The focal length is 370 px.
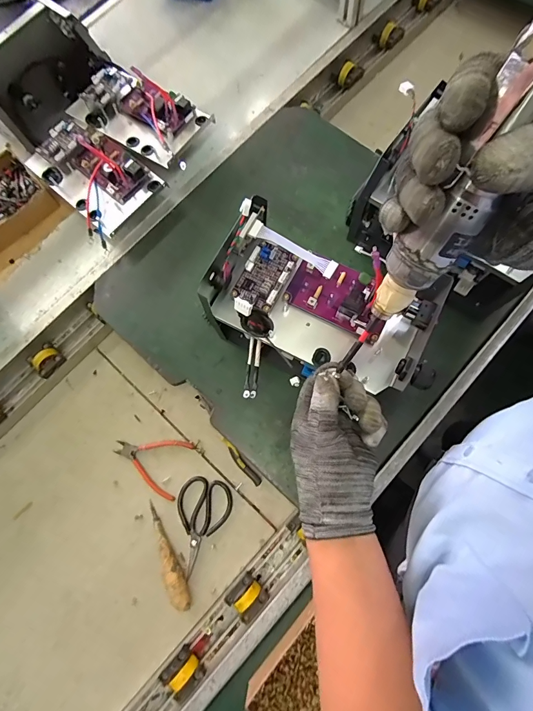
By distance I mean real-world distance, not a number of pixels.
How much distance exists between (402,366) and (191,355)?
0.36 metres

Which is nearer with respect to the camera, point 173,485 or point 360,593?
point 360,593

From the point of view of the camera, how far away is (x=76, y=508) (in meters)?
0.67

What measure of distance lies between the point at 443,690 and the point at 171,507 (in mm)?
512

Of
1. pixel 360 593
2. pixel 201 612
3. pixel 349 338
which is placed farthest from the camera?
pixel 201 612

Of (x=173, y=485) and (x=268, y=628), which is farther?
(x=173, y=485)

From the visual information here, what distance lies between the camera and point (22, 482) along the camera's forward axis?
68.3 cm

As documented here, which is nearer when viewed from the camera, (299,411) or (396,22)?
(299,411)

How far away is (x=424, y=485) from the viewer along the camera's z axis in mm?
383

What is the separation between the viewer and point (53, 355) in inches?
27.43

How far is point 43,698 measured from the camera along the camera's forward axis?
2.016 feet

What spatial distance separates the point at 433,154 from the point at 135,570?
732 mm

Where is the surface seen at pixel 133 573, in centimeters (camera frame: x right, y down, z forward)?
(-23.3, 38.2, 64.2)

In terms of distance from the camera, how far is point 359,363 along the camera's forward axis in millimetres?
490

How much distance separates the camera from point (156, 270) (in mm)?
698

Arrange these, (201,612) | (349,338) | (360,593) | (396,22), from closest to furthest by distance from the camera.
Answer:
(360,593)
(349,338)
(201,612)
(396,22)

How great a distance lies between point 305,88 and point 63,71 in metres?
0.51

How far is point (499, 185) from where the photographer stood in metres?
0.18

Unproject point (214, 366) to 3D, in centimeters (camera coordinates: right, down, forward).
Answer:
(-8.9, 1.9, 62.9)

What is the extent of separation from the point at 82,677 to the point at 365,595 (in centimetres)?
60.7

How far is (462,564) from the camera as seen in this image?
267mm

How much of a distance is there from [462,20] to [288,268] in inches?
36.28

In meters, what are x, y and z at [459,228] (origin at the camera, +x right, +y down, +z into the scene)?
(0.112, -0.073, 0.212)
